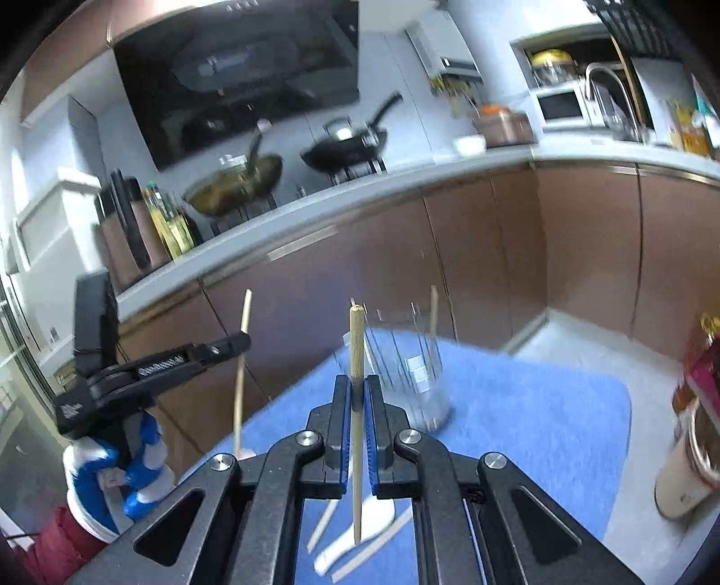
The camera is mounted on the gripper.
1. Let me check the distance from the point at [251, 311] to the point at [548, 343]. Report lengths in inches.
roughly 46.0 in
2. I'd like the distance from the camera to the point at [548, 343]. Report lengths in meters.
roughly 1.007 m
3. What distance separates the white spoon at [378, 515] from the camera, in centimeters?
roughly 27.0 cm
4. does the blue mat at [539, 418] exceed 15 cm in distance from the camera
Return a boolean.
true
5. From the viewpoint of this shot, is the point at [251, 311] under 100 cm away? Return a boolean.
true
